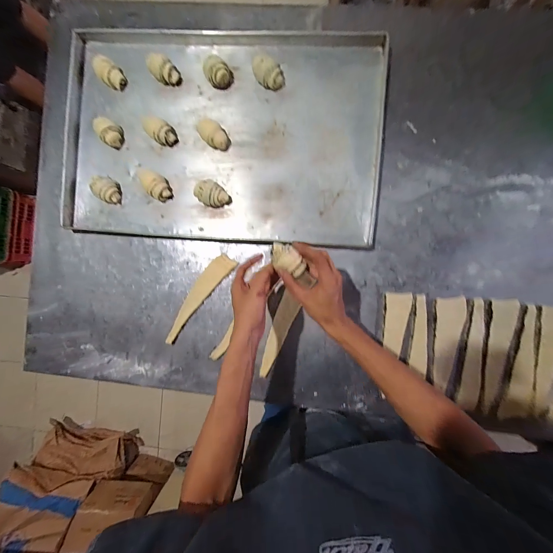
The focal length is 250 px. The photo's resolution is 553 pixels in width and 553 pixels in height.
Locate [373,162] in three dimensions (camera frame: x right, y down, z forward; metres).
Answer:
(0.206, -0.243, 0.531)

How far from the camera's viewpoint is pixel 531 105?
51.0cm

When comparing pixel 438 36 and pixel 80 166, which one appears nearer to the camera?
pixel 438 36

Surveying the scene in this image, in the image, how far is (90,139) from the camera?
584mm

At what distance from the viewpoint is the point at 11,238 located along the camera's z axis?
4.448 ft

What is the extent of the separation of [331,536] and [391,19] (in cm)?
86.1

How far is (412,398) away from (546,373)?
40.4cm

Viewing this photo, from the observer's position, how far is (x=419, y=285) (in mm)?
530

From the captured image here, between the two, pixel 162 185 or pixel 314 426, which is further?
pixel 162 185

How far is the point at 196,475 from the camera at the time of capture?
0.336 metres

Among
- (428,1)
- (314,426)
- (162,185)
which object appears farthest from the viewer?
(428,1)

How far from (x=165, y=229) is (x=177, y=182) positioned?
0.112 metres

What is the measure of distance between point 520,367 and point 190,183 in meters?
0.812

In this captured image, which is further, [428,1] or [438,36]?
[428,1]

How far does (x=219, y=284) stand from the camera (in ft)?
1.871

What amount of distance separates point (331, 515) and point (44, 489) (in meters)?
1.514

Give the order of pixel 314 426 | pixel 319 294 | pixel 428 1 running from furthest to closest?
pixel 428 1, pixel 314 426, pixel 319 294

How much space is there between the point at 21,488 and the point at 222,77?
1729 mm

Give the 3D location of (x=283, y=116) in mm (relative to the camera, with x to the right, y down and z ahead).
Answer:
(15, -353, 550)

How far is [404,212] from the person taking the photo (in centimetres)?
53.4

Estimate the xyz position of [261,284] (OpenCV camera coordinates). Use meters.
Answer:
(-0.024, 0.014, 0.403)

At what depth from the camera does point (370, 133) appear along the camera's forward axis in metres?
0.529

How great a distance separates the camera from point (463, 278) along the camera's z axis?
52.8 cm
